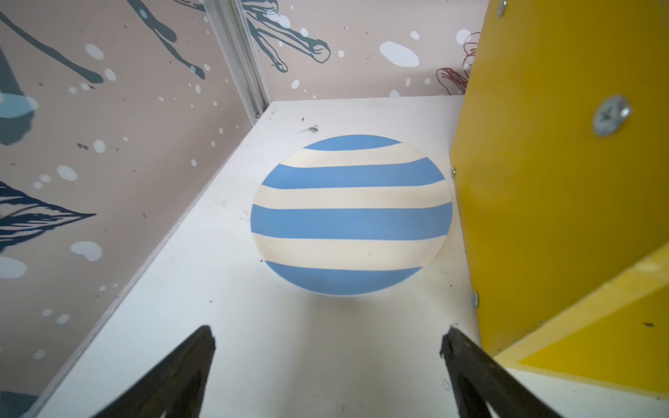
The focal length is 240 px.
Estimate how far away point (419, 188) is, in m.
0.243
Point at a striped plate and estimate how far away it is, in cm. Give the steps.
Position in the image: (351, 212)
Edge pixels: (257, 246), (445, 183)
Size in the image = √((445 − 257)² + (246 − 183)²) = 198 px
Actual size ≈ 19.4 cm
Distance = focal length × actual size ÷ size in the image = 240 × 19.4 ÷ 198 = 23.5 cm
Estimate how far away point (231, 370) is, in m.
0.167
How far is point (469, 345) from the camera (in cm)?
8.2
